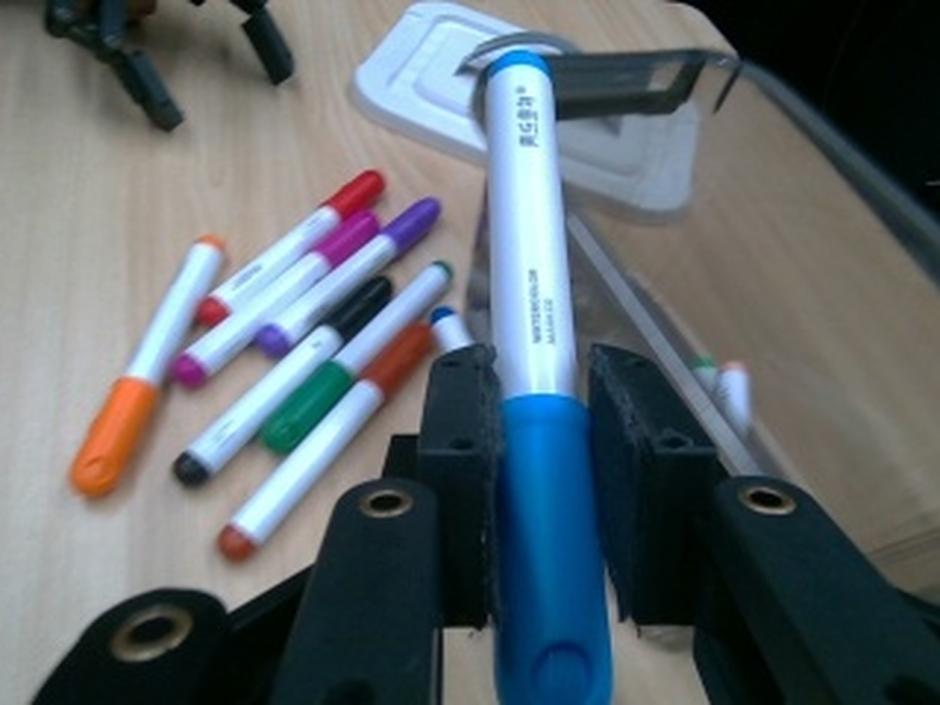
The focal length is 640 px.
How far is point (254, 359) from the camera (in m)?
0.291
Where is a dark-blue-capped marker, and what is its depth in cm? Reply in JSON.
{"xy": [224, 436], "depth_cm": 25.2}
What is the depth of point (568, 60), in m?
0.262
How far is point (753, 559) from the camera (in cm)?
6.0
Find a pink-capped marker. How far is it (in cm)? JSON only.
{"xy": [212, 351], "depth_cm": 27.4}
